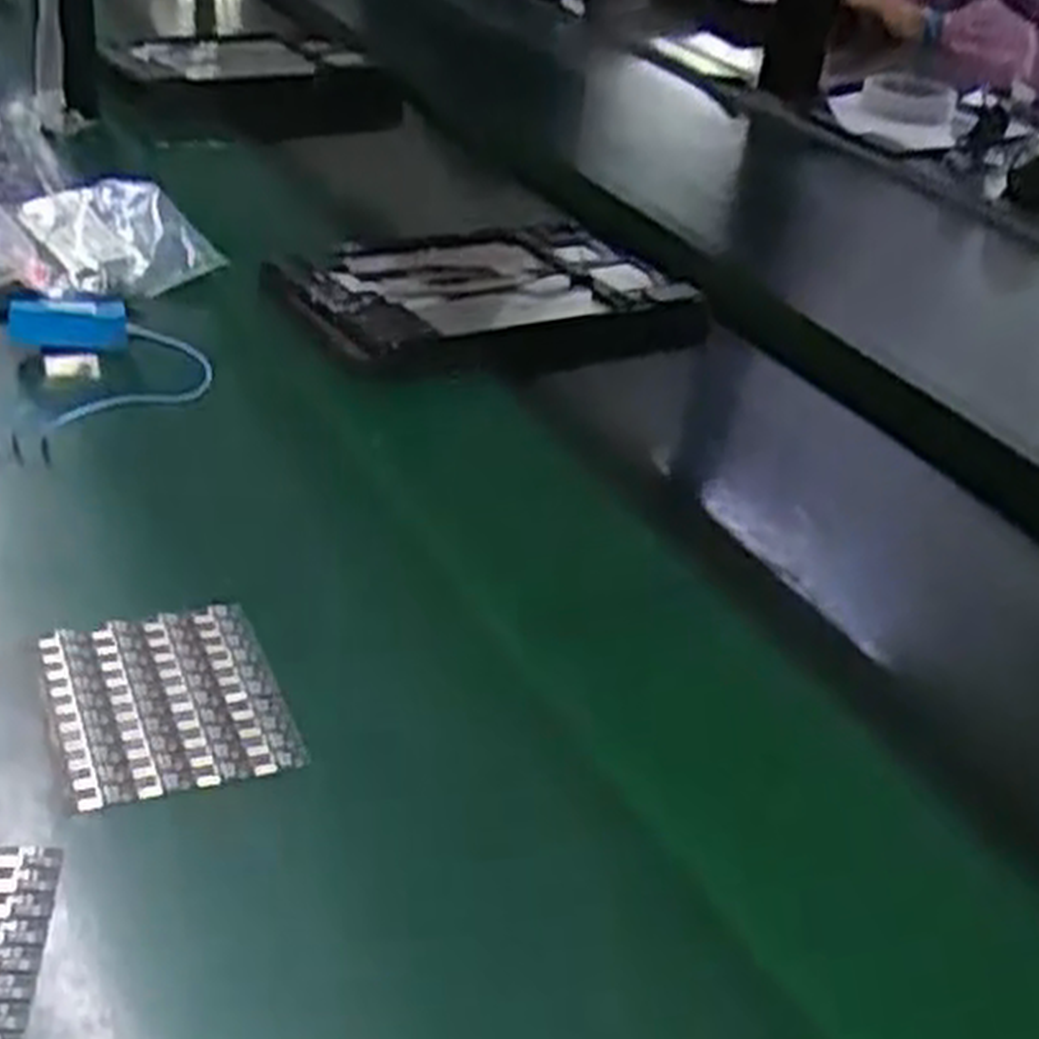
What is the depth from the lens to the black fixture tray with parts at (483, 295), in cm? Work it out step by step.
Edge pixels: (302, 319), (689, 284)
Actual size across the view ≈ 24.1 cm
Size in pixels = √((689 - 302)² + (319 - 284)²) = 389 px
Focal length ≈ 1300 px
Depth = focal length × actual size / size in pixels = 1300 × 24.1 / 389 = 80.5 cm
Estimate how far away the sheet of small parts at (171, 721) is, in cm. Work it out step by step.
Edge pixels: (48, 733), (279, 687)
Actual size across the view ≈ 8.5 cm
Size in pixels = √((279 - 48)² + (733 - 687)²) = 236 px
Depth = focal length × actual size / size in pixels = 1300 × 8.5 / 236 = 46.8 cm
